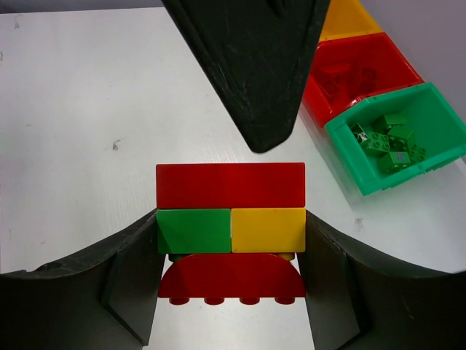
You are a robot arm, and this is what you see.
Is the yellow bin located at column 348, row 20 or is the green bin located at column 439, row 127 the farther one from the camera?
Looks like the yellow bin.
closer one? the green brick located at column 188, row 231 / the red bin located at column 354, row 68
The green brick, by the look of it.
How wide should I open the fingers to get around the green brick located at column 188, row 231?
About 1.8 centimeters across.
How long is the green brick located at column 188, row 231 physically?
Maybe 3.0 centimeters.
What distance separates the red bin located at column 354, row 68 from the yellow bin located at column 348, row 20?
Around 10.9 centimeters, point to point.
